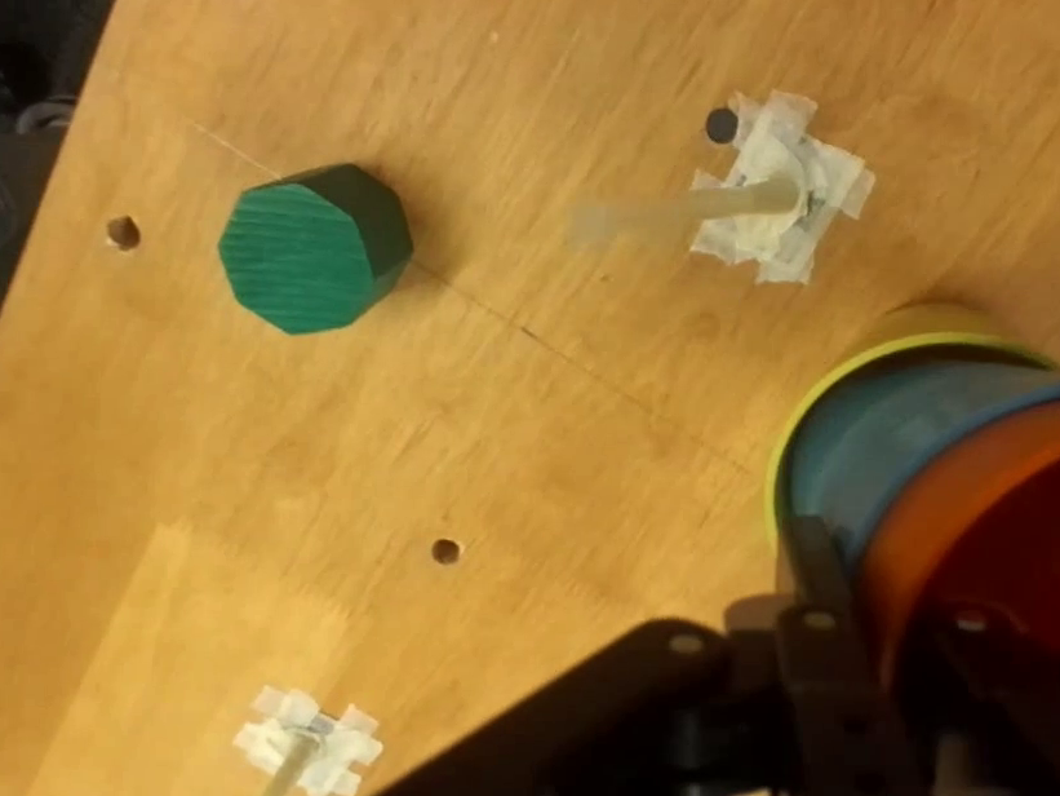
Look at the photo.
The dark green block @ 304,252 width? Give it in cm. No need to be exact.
5 centimetres.
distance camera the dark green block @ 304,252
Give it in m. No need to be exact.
0.24 metres.
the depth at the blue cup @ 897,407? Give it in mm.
179 millimetres.
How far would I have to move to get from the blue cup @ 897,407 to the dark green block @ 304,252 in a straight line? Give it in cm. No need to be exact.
15 centimetres.
